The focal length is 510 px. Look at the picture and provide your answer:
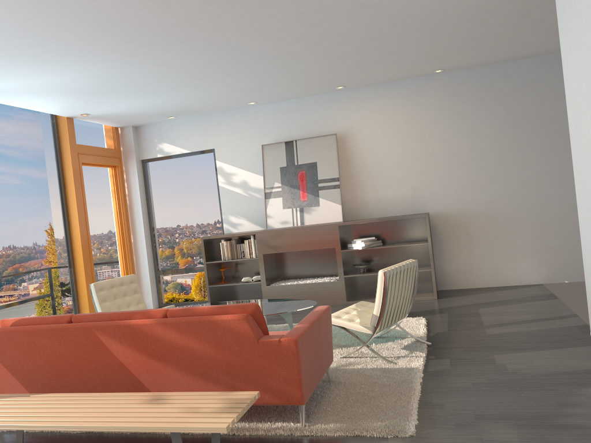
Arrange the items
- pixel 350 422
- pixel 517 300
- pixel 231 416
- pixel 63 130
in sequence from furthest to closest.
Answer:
pixel 63 130, pixel 517 300, pixel 350 422, pixel 231 416

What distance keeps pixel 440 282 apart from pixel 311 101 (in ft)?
11.0

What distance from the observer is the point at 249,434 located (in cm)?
331

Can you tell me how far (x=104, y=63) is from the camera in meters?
5.31

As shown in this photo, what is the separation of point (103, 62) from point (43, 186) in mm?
2748

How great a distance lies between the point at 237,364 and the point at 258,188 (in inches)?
205

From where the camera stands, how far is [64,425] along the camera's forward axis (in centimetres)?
287

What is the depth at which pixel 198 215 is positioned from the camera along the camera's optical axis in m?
8.65

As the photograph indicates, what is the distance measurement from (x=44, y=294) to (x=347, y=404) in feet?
16.9

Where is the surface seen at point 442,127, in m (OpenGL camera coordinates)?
(2.13, 1.30, -7.44)

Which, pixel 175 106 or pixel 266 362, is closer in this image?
pixel 266 362

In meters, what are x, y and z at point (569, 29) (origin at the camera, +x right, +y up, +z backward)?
(1.90, 1.30, -3.55)

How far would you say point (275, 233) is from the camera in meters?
7.49

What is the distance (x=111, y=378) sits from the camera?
11.6 feet

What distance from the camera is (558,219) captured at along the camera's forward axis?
707cm

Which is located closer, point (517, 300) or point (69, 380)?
point (69, 380)

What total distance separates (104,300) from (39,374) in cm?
236

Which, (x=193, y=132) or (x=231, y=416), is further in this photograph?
(x=193, y=132)

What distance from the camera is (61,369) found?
11.9 ft

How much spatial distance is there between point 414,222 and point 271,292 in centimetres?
233

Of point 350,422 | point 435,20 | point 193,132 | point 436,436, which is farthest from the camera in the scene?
point 193,132

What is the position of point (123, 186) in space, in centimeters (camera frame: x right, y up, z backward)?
(-292, 52, -867)

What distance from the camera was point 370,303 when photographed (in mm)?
5115
